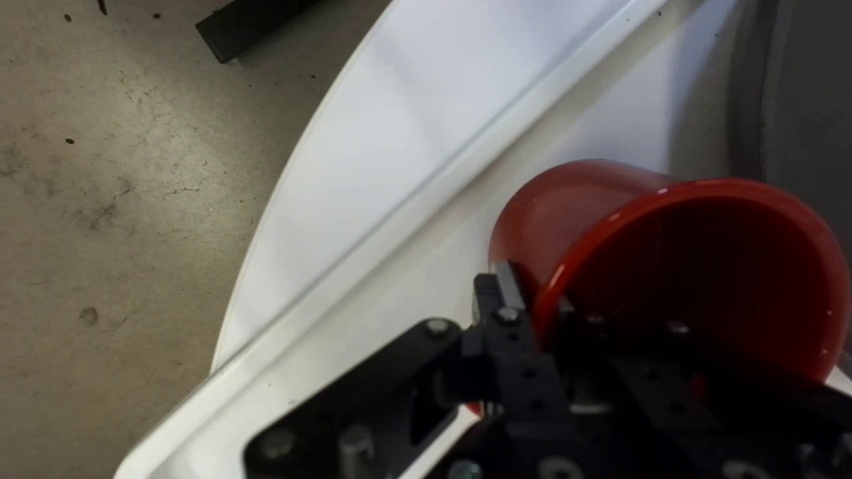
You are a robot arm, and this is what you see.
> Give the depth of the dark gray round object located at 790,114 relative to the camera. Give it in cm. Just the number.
23.9
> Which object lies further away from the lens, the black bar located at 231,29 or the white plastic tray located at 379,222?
black bar
